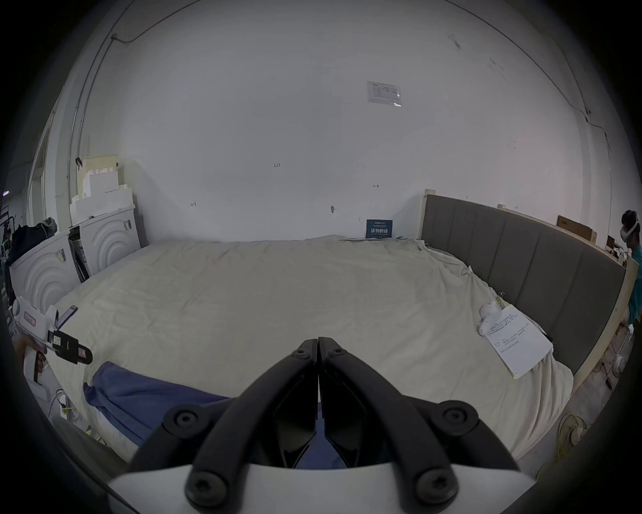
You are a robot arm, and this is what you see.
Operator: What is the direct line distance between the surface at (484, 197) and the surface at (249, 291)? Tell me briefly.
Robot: Somewhere around 173.0 centimeters.
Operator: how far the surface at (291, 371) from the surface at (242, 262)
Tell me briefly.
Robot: ~81.9 centimeters
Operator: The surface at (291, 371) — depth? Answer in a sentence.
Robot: It's 7.0 centimeters away.
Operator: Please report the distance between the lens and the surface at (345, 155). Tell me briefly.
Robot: Maybe 104.5 centimeters.
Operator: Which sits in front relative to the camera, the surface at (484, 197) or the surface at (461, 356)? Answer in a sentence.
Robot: That's the surface at (461, 356).
